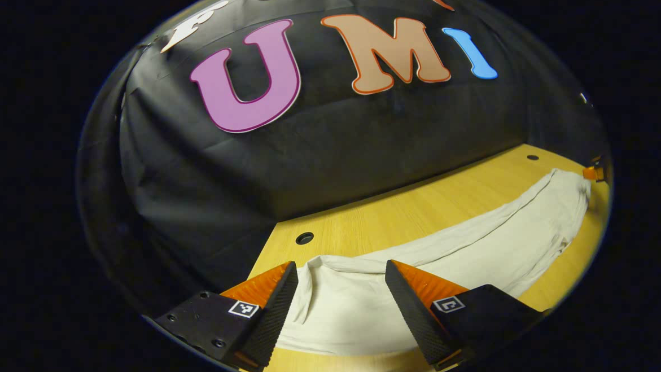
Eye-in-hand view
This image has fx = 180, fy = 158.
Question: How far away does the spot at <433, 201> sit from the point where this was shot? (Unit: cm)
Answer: 41.3 centimetres

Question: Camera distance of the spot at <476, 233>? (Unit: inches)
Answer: 9.1 inches

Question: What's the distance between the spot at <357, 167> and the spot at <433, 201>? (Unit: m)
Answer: 0.236 metres

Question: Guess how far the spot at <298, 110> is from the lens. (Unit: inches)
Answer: 15.8 inches

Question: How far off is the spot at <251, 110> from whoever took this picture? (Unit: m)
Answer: 0.385 metres

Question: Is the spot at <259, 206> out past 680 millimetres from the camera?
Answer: no

